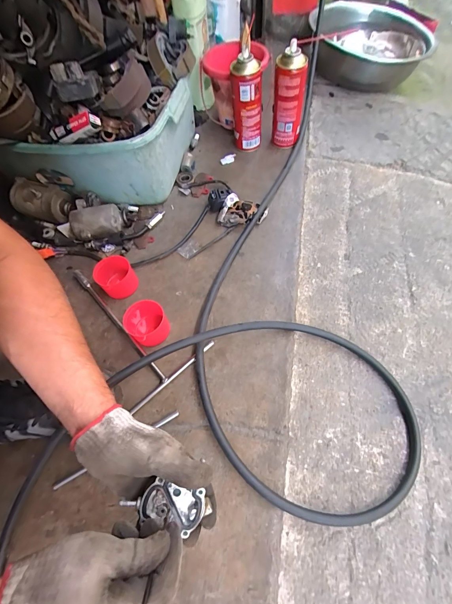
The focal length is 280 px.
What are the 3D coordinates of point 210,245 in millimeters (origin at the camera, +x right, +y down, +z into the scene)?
(-31, -115, 606)

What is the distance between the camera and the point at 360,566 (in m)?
0.33

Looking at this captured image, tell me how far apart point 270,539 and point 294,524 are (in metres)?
0.04

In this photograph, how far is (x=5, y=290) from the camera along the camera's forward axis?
12.14 inches

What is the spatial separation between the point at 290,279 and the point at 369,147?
477 mm

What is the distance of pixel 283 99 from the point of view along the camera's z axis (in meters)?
0.66

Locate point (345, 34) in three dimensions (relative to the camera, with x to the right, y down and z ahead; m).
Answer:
(0.395, -0.869, 0.992)

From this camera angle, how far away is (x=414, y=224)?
635 mm

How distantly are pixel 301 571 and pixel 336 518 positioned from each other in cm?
7.8

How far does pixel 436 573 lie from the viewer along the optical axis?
333 millimetres

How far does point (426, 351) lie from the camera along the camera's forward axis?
48.4cm

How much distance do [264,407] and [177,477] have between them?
7.50 inches

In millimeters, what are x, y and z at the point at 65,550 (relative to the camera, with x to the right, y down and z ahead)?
(-125, 193, 211)

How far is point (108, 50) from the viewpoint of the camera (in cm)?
54.2

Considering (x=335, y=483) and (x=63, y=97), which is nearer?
(x=335, y=483)

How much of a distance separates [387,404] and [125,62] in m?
0.73

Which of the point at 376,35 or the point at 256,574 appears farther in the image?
the point at 376,35

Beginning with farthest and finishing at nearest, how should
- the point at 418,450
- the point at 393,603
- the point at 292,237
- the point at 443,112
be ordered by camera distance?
the point at 443,112, the point at 292,237, the point at 418,450, the point at 393,603

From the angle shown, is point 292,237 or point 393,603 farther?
point 292,237

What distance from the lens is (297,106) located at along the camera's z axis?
68.6 cm

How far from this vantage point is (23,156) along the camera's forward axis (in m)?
0.60

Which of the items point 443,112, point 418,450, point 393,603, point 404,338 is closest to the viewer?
point 393,603

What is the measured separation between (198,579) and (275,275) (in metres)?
0.47
